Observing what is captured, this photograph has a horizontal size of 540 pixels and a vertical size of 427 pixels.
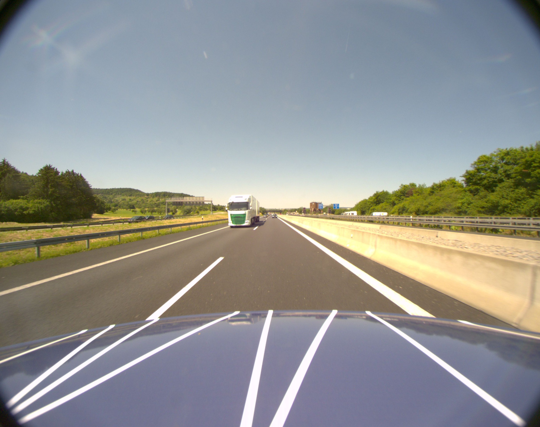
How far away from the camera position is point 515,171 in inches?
1294

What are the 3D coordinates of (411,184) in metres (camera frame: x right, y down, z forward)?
(51.60, -11.44, 69.80)

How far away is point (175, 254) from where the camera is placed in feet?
27.3

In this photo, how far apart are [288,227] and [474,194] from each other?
4885 centimetres

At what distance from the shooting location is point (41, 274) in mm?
5926

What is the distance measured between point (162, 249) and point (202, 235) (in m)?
5.68

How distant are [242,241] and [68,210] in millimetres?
83818

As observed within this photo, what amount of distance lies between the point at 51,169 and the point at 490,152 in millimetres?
115413

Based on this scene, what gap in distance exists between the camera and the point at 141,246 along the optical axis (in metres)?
10.6

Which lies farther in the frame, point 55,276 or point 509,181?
point 509,181

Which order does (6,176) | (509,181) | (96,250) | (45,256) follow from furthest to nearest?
(6,176) → (509,181) → (96,250) → (45,256)

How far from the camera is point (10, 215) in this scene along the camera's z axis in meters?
48.1

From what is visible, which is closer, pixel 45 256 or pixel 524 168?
pixel 45 256

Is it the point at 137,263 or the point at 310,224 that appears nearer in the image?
the point at 137,263

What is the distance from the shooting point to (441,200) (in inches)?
1923

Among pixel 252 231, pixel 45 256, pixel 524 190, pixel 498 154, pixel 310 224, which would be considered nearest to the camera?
pixel 45 256

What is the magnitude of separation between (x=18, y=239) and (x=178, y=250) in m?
9.62

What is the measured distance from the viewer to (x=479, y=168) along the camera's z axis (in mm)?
40539

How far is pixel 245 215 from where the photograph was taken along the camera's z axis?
842 inches

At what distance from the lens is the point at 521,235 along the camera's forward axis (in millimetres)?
15608

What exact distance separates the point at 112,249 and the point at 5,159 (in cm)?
8146

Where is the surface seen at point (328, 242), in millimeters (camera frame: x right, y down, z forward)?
(3031, 1434, 10033)

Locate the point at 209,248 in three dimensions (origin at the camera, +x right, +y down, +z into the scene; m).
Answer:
(-3.15, 1.65, 9.64)
